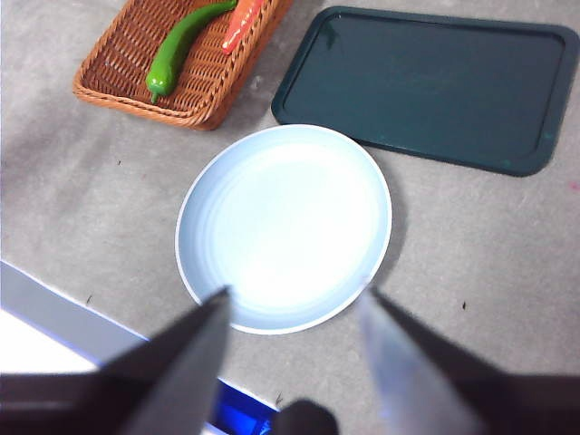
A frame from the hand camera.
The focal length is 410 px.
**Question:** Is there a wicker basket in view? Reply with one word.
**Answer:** Yes

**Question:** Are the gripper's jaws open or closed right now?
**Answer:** Open

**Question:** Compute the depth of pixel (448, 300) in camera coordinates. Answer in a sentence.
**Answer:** Relative to the camera, pixel (448, 300) sits at a depth of 12.6 inches.

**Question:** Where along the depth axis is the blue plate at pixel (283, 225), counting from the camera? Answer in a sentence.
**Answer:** Seen from the camera, the blue plate at pixel (283, 225) lies at a depth of 15.2 inches.

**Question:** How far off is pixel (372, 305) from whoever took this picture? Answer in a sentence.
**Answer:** The estimated depth of pixel (372, 305) from the camera is 4.5 inches.

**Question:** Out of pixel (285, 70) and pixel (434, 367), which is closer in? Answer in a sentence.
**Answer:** Between pixel (285, 70) and pixel (434, 367), the one that comes first in depth is pixel (434, 367).

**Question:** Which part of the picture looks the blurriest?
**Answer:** The gripper at the bottom

